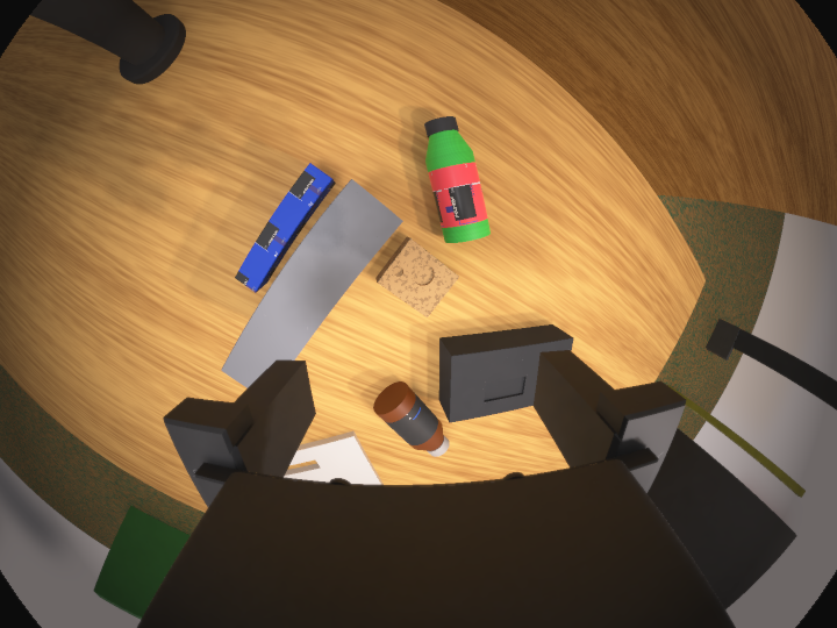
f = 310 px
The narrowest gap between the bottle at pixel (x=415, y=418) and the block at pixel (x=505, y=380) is 12 millimeters.
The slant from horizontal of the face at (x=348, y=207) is 0°.
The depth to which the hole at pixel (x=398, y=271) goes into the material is 3 millimeters.
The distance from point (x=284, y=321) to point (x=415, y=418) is 192 millimeters.
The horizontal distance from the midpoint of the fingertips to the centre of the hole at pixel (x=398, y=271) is 17 millimeters.
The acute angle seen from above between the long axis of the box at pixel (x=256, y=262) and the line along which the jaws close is 49°.
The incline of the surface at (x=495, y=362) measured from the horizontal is 0°.
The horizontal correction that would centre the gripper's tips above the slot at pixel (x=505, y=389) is 180 millimeters.
